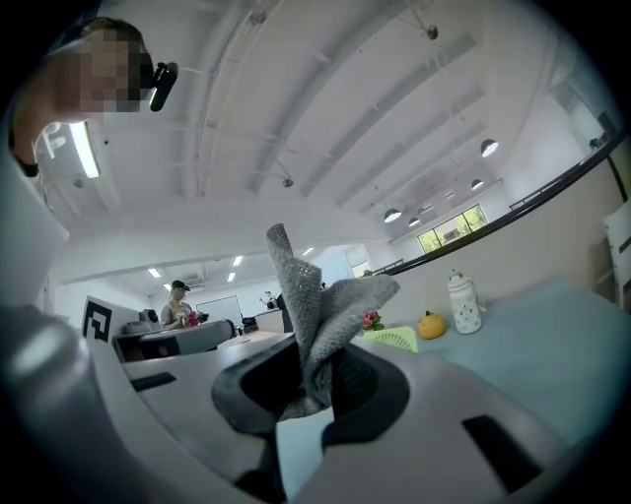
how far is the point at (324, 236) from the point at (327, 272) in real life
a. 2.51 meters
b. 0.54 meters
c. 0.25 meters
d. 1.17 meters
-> a
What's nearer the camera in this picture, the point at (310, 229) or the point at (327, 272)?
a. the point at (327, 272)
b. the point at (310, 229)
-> b
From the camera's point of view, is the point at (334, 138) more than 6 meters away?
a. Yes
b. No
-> b
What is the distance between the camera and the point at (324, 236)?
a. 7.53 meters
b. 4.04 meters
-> b
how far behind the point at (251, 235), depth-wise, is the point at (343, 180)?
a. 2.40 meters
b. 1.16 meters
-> b
